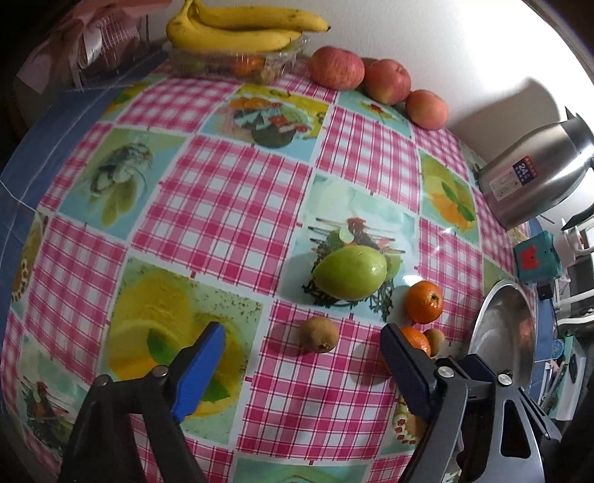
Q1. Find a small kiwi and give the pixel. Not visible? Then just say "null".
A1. (x=319, y=334)

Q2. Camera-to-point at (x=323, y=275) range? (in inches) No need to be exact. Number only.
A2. 6

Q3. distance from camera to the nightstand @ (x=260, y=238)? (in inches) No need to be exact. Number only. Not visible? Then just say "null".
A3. null

